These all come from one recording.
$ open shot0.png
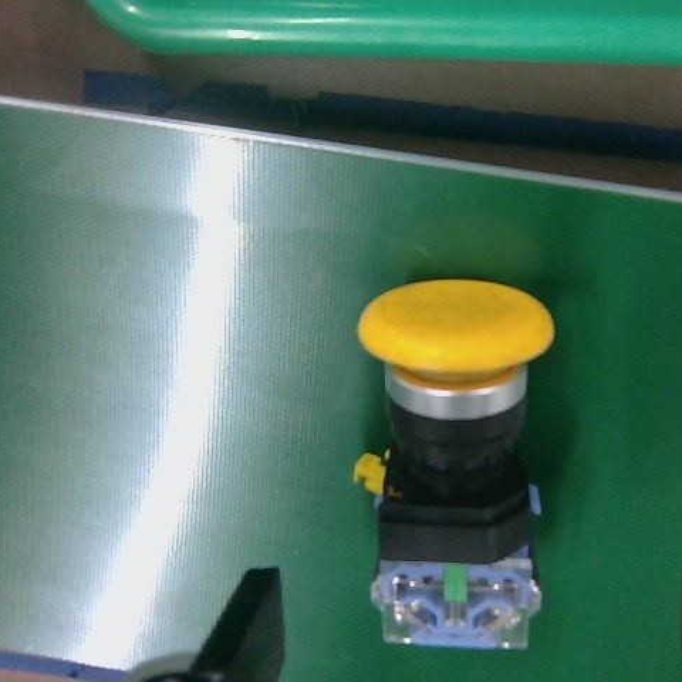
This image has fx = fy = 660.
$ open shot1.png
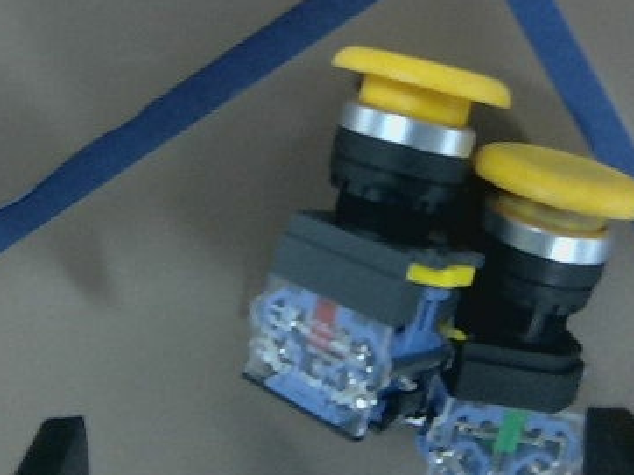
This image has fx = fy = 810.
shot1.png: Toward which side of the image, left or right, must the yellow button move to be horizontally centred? Left
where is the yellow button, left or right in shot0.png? Right
